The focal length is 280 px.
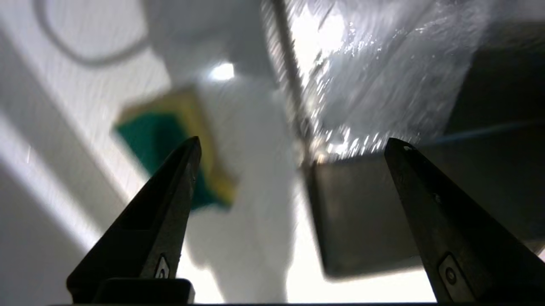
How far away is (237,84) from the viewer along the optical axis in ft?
0.642

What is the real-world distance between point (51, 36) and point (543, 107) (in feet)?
2.037

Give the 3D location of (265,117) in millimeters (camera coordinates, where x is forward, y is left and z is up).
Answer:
(208, 5, 29)

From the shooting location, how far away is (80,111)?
0.201m

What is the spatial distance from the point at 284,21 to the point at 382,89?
176 millimetres

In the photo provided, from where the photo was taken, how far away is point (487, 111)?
17.07 inches

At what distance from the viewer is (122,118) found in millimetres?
204

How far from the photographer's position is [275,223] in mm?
261

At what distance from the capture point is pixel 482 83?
0.412 metres

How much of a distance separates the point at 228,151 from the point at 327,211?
0.236 meters

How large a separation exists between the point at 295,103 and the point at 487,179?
0.970ft

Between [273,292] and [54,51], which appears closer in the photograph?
[54,51]

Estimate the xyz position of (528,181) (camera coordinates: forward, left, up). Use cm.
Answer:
(36.9, -34.6, -3.3)

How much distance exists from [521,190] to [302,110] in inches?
12.27

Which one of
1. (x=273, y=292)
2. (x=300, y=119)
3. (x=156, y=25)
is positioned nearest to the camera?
(x=156, y=25)

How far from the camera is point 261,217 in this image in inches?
10.12

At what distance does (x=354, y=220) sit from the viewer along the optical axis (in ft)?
1.271

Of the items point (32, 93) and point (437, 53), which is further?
point (437, 53)

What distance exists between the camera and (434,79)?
41.0 centimetres

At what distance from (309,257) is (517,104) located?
0.416 meters

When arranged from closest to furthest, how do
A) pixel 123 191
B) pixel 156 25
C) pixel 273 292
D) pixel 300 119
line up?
pixel 156 25, pixel 123 191, pixel 273 292, pixel 300 119

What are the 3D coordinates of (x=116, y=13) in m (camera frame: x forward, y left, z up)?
(0.169, 0.095, 0.088)

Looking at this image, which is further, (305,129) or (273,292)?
(305,129)
